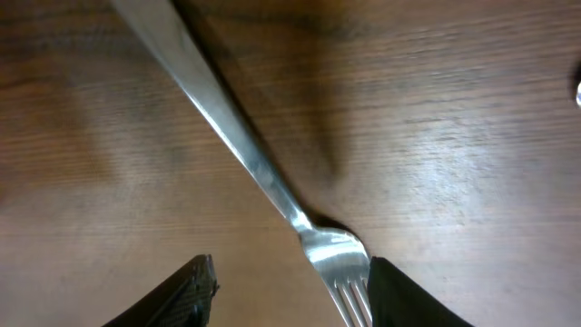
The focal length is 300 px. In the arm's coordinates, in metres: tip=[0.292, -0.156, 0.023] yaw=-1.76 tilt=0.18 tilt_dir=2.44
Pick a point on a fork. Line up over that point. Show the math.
Fork: at (333, 249)
Spot straight below the gripper: (294, 204)
Offset right in the image ≈ 0.018 m
Offset up in the image ≈ -0.024 m
Image right, in the arm's axes = (cos(yaw), sin(yaw)) = (cos(-1.76), sin(-1.76)) = (-0.188, -0.982)
Image up, in the arm's axes = (-sin(yaw), cos(yaw)) = (0.982, -0.188)
Move = offset right × image right + offset up × image up = 0.018 × (-0.188, -0.982) + (-0.024) × (0.982, -0.188) = (-0.027, -0.013) m
New position = tip + move = (0.292, -0.156) + (-0.027, -0.013) = (0.265, -0.169) m
Distance to move = √((-0.027)² + (-0.013)²) = 0.030 m
Lined up already (within 0.02 m)? 0.030 ≥ 0.02, so no
